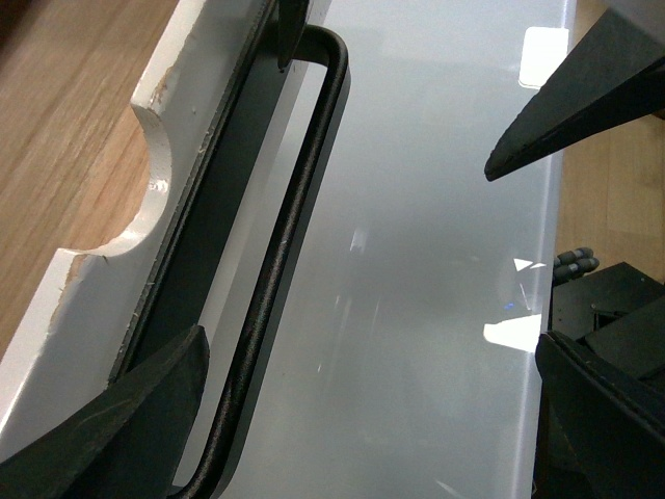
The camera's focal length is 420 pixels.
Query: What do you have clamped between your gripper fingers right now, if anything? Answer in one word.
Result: Nothing
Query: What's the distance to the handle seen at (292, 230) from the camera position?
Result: 0.125 meters
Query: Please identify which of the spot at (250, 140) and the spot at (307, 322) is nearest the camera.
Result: the spot at (250, 140)
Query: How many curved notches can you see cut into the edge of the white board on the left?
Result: Just one
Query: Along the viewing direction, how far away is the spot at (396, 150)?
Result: 0.332 meters
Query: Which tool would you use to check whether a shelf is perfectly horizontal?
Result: A spirit level
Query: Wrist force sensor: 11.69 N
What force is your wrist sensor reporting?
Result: The wrist sensor is reporting a force of 11.69 N.
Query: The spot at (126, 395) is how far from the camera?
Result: 0.074 meters
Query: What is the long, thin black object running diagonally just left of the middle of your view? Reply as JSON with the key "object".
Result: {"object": "handle"}
